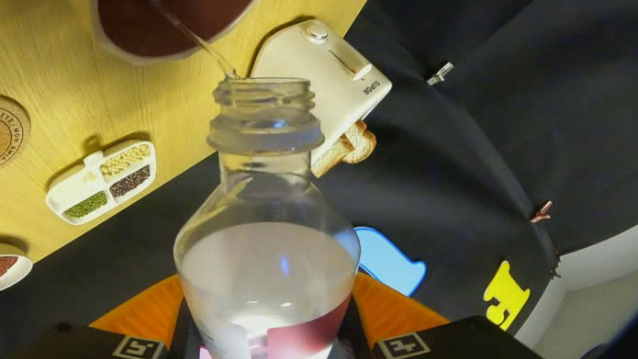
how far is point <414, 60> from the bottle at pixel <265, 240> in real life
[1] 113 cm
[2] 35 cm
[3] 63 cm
[1]
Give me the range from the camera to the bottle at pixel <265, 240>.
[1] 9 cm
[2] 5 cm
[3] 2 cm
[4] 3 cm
[1]
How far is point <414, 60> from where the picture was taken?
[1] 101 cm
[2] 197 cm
[1]
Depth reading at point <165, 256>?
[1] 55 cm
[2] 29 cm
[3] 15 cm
[1]
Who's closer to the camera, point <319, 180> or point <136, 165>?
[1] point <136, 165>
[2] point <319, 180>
[1]
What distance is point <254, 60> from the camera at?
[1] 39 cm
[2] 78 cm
[1]
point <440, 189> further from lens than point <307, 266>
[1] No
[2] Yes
[2]
